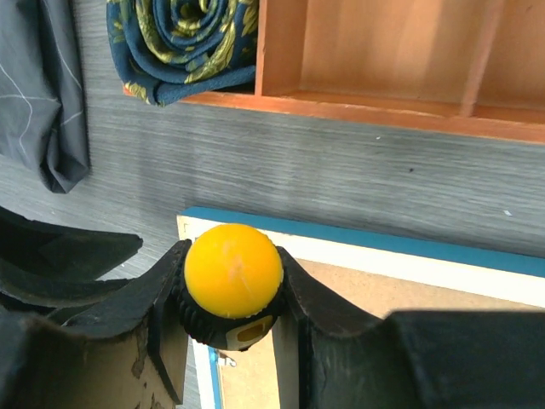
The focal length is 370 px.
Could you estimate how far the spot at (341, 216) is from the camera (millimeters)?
It's 221 mm away.

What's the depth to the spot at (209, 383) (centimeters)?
It's about 30.5 cm away.

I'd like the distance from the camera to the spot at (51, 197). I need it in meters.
I'd say 0.359 m.

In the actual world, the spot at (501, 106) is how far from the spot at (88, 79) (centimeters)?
I get 27.6 cm.

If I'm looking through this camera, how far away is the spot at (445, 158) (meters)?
Somewhere near 0.187 m.

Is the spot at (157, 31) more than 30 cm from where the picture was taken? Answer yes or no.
No

